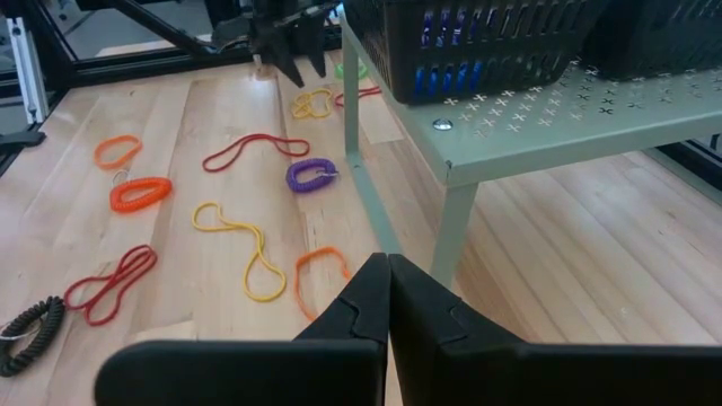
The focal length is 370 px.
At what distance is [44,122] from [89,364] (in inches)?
16.90

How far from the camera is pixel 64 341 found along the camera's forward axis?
0.873 ft

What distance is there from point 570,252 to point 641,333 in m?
0.074

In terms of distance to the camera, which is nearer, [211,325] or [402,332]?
[402,332]

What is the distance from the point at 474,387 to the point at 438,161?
0.120m

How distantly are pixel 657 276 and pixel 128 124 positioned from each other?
0.608 m

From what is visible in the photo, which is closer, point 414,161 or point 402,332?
point 402,332

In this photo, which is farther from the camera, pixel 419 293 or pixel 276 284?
pixel 276 284

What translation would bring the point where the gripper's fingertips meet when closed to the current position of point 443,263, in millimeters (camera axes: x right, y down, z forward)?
(35, 13, 86)

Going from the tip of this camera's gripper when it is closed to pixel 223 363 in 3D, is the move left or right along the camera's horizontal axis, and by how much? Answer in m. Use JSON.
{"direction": "left", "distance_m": 0.023}

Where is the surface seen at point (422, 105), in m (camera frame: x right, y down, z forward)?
(0.032, -0.049, 0.180)

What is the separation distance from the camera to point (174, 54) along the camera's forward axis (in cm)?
62.8

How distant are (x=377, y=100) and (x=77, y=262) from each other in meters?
0.382

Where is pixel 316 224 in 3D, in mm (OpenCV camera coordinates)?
(-38, 19, 339)

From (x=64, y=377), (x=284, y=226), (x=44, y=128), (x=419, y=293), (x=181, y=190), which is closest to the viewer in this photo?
(x=419, y=293)

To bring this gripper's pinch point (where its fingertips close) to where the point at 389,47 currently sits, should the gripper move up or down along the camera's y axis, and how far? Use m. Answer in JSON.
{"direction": "up", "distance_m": 0.085}

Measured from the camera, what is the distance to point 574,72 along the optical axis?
0.658ft

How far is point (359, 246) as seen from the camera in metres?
0.318

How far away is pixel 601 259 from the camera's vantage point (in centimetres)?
29.3

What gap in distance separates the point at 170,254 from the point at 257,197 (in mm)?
95

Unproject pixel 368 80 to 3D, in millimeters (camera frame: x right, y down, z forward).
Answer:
(16, -186, 548)

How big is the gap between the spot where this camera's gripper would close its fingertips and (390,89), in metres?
0.103

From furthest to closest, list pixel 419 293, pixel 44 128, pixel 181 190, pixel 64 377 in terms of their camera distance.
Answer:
pixel 44 128 → pixel 181 190 → pixel 64 377 → pixel 419 293

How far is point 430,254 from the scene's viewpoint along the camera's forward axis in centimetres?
30.7

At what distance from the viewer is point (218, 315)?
27.5 centimetres

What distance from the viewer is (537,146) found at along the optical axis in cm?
15.4

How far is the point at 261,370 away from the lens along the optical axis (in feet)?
0.113
